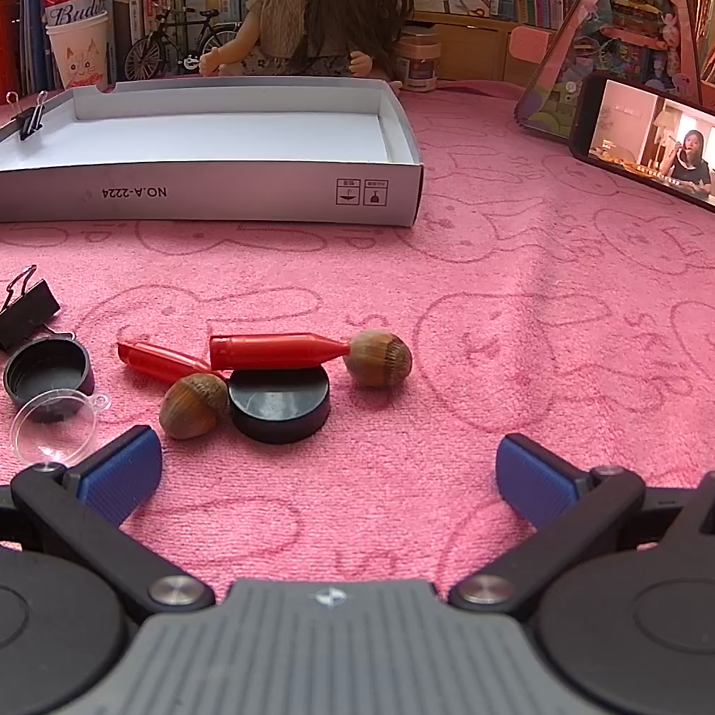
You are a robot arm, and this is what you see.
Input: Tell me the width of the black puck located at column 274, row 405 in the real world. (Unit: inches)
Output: 1.2 in
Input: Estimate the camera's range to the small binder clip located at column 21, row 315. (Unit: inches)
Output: 7.5 in
